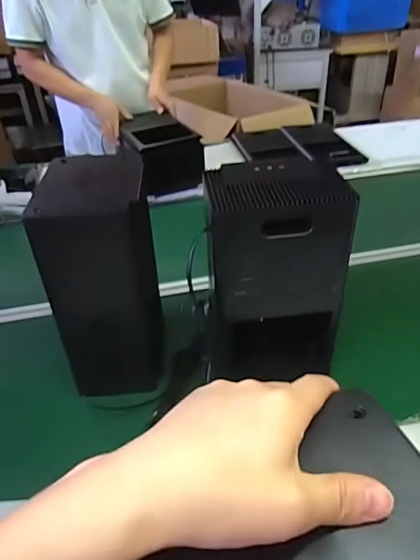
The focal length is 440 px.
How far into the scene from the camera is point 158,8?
4.867 feet

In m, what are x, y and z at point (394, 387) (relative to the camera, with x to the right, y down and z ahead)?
(0.308, 0.180, 0.738)

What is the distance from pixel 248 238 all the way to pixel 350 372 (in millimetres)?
337

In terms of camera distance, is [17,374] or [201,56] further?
[201,56]

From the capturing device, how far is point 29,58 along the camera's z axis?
4.488 feet

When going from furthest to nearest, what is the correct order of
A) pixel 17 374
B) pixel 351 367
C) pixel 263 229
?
pixel 17 374 > pixel 351 367 > pixel 263 229

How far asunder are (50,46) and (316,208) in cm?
120.3

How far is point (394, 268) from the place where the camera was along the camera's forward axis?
29.85 inches

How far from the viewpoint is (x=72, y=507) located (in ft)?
0.639

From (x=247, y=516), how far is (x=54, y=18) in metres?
1.527

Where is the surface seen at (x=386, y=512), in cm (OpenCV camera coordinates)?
(8.8, 11.6, 22.3)

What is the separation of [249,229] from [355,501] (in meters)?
0.388

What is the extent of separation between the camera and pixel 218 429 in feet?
0.697

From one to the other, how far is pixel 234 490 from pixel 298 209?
1.391 ft

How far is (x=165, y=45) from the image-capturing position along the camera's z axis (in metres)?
1.512

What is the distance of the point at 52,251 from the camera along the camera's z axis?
0.577m

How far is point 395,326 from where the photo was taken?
2.475 ft

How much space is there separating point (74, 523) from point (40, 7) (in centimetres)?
150.7

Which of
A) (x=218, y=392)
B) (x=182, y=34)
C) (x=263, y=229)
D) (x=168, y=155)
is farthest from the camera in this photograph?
(x=182, y=34)

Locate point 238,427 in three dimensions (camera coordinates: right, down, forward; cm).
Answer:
(1.4, 7.0, 21.2)

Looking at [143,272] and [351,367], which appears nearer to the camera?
[143,272]

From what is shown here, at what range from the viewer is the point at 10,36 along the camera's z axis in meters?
1.312

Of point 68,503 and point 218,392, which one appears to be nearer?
point 68,503
